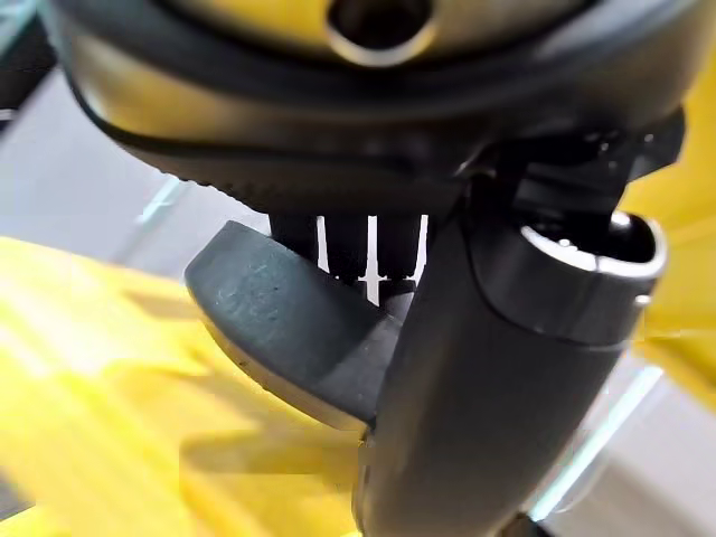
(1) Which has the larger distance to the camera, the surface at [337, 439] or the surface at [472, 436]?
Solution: The surface at [337, 439]
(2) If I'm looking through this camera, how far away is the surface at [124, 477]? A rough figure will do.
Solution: 14 cm
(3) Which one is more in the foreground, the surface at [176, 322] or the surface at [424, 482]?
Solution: The surface at [424, 482]
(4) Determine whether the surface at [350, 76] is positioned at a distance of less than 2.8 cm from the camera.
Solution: Nope
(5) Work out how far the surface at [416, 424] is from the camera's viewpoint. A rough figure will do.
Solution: 7 cm
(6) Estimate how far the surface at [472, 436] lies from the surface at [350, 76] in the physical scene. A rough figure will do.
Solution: 6 cm
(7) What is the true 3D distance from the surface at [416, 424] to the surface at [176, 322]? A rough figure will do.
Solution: 23 cm
